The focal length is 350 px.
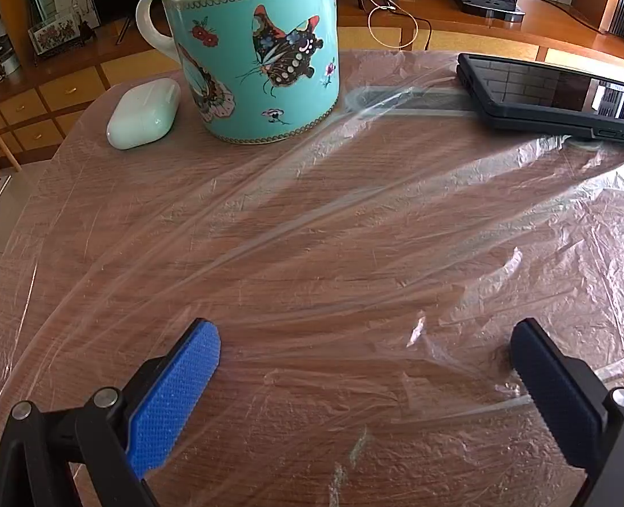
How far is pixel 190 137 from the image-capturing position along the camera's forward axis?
18.0 cm

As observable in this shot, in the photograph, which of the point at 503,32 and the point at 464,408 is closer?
the point at 464,408

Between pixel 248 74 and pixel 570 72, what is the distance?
206mm

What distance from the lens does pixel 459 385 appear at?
0.10m

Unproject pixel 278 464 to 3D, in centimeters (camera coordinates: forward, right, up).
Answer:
(9.5, -1.3, -6.6)

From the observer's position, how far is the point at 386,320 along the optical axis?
4.56 inches

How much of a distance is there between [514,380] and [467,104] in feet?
0.49

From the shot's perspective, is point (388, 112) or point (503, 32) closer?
point (388, 112)

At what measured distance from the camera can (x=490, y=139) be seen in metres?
0.15

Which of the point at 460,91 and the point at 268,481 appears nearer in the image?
the point at 268,481

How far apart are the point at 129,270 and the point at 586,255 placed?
0.20m

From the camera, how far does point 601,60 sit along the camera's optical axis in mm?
763

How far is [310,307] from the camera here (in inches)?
4.80

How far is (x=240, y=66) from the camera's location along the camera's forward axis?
13.2 centimetres

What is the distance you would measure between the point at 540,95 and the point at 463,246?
0.11m

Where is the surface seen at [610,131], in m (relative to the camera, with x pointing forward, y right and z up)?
(0.139, 0.170, 0.069)

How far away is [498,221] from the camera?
130 mm

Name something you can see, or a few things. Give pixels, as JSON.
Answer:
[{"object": "round wooden table", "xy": [8, 291]}, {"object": "clear plastic film", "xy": [368, 223]}]
